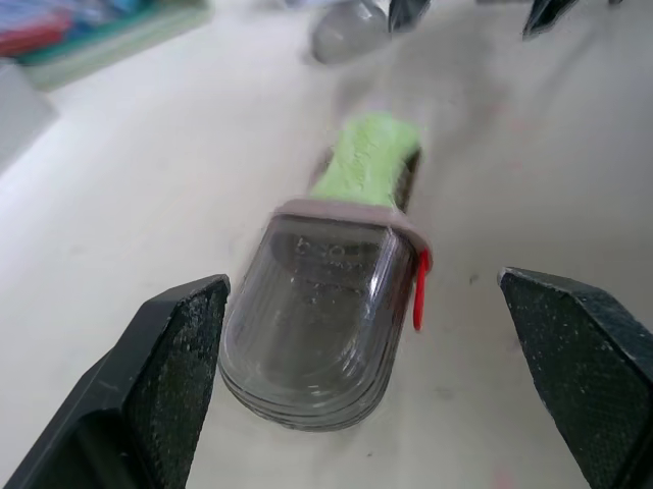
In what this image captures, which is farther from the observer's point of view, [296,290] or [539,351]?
[296,290]

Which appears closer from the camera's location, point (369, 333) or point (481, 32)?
point (369, 333)

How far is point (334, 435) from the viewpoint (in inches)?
5.61

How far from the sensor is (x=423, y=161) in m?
0.223

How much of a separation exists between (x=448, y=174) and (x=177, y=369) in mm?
180

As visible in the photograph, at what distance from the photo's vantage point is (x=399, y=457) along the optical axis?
0.133 m

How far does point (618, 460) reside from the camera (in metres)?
0.063

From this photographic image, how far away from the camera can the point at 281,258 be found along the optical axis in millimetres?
157

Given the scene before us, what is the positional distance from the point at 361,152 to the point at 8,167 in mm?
317

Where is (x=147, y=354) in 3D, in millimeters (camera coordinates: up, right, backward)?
(-16, -29, -63)

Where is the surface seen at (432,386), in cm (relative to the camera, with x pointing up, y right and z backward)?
(-4.9, 3.6, -14.2)

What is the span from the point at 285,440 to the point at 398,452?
40mm

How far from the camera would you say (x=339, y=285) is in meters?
0.144

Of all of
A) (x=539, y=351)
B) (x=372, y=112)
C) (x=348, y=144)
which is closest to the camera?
(x=539, y=351)

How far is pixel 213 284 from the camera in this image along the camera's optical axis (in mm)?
92

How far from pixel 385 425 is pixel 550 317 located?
0.081m

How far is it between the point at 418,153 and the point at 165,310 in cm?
18.7

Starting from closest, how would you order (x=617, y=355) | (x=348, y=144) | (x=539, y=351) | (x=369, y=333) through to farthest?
(x=617, y=355) < (x=539, y=351) < (x=369, y=333) < (x=348, y=144)

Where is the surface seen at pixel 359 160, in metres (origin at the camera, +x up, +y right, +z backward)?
(0.044, 0.015, -0.200)

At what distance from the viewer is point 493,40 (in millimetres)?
285

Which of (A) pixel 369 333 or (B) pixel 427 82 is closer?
(A) pixel 369 333

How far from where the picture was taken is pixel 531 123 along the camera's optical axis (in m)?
0.226
